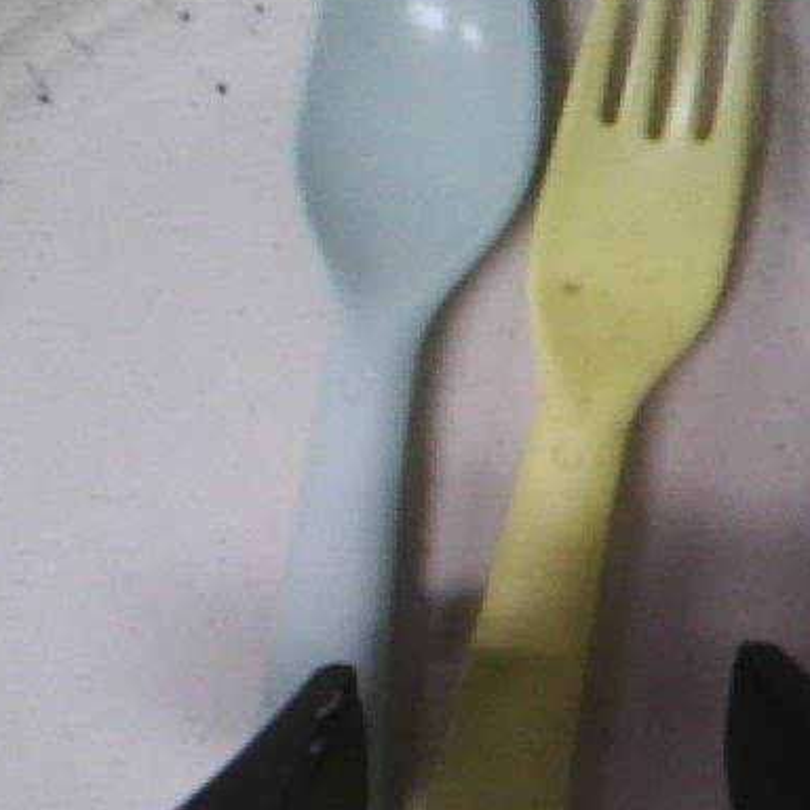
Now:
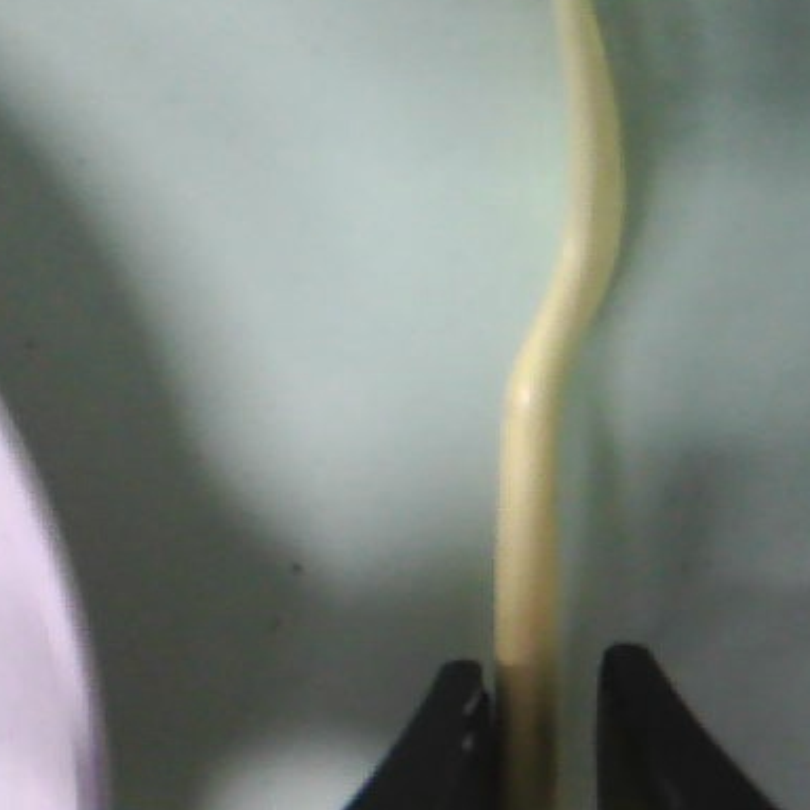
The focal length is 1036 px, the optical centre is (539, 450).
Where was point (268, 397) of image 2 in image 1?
out of view
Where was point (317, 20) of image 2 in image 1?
out of view
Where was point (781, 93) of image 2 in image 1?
out of view
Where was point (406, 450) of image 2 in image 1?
out of view
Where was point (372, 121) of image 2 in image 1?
out of view
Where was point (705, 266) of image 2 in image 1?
out of view
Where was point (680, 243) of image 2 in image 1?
out of view
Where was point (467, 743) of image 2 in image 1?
on the gripper
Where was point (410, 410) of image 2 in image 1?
out of view
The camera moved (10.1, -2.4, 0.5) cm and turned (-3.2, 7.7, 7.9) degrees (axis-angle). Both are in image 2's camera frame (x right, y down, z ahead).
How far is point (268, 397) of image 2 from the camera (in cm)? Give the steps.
Match in image 1: out of view, so can't triangulate
Depth ≈ 13.1 cm
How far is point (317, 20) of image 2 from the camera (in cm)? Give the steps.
Match in image 1: out of view, so can't triangulate
Depth ≈ 12.7 cm
